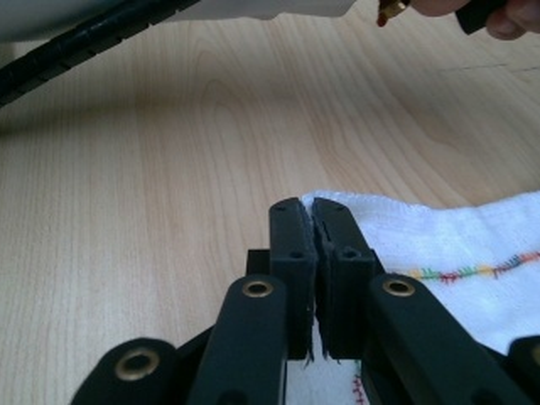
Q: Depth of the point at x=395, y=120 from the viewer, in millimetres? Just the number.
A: 222
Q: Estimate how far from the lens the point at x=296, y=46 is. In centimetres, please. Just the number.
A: 25.4
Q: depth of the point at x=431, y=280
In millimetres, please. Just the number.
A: 162
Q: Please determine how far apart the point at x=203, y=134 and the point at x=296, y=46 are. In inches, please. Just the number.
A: 4.2
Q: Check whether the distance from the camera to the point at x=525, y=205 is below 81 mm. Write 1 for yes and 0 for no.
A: 0
